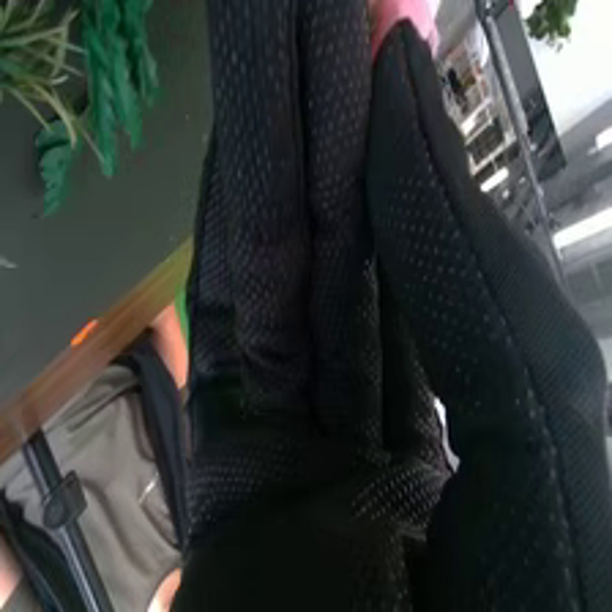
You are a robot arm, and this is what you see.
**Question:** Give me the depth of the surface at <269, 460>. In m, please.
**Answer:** ~0.077m

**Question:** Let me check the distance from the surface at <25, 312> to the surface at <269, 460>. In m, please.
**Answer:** ~0.162m

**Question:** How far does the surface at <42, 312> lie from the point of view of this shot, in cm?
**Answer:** ~17.1cm

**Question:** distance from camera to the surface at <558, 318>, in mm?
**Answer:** ~59mm

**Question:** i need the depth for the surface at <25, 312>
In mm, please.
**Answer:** ~160mm

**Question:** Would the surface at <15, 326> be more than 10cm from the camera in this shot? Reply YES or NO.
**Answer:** YES

